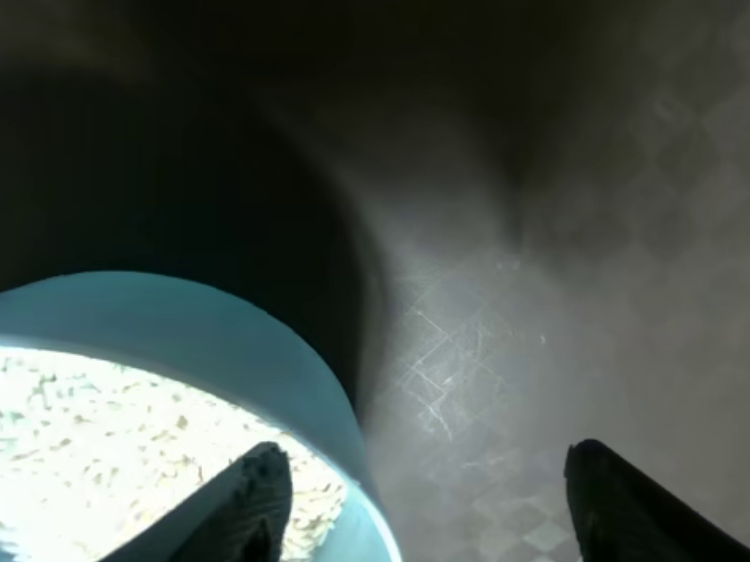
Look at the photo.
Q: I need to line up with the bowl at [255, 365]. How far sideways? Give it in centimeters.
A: Left 2.9 centimeters
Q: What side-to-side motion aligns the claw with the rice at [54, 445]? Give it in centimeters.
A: Left 8.2 centimeters
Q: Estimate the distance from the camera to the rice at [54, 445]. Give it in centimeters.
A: Approx. 11.5 centimeters
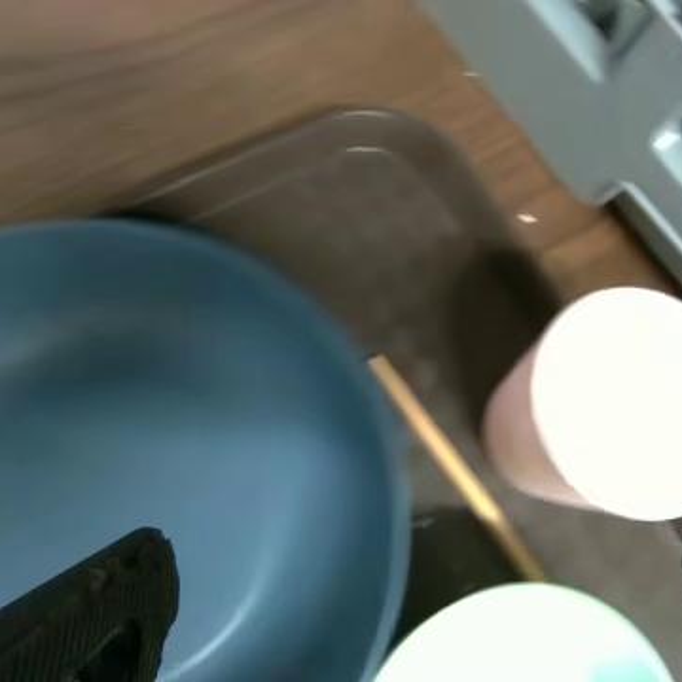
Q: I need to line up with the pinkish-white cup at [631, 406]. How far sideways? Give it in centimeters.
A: Right 6.7 centimeters
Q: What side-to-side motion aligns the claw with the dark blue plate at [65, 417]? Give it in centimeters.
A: Left 13.6 centimeters
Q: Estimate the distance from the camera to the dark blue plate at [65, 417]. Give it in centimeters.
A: Approx. 23.1 centimeters
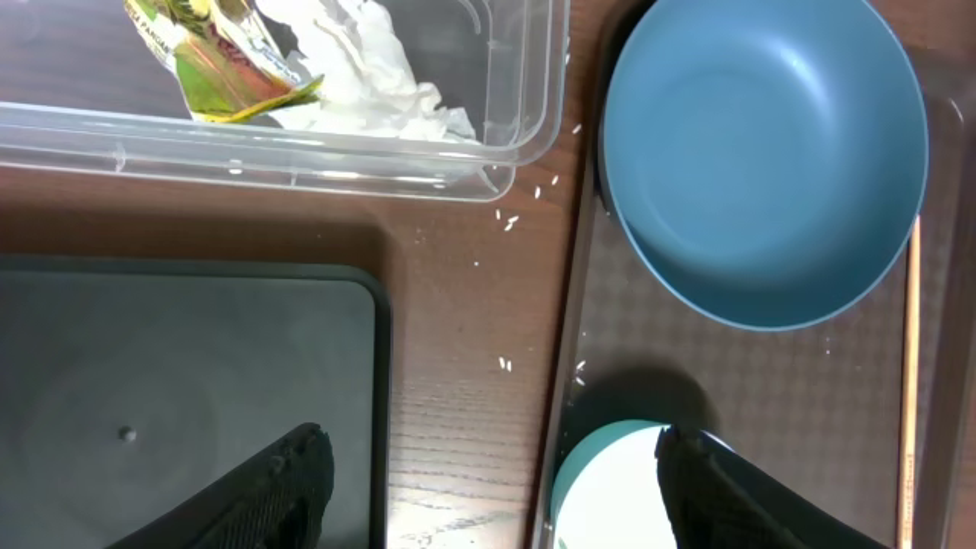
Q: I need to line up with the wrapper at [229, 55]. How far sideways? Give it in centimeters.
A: Left 11.4 centimeters
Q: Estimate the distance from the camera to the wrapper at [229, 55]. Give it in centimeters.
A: Approx. 21.5 centimeters
